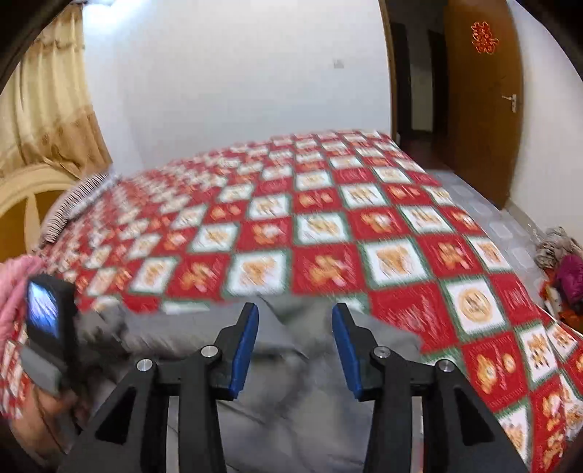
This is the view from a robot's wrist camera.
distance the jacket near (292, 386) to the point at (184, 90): 217.6 cm
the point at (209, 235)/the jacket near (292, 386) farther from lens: The point at (209, 235)
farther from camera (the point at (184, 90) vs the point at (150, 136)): The point at (150, 136)
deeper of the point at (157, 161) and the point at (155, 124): The point at (157, 161)
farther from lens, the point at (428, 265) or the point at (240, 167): The point at (240, 167)
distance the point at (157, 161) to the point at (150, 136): 28.4 cm
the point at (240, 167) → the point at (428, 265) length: 64.6 cm
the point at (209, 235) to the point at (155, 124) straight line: 202.3 cm
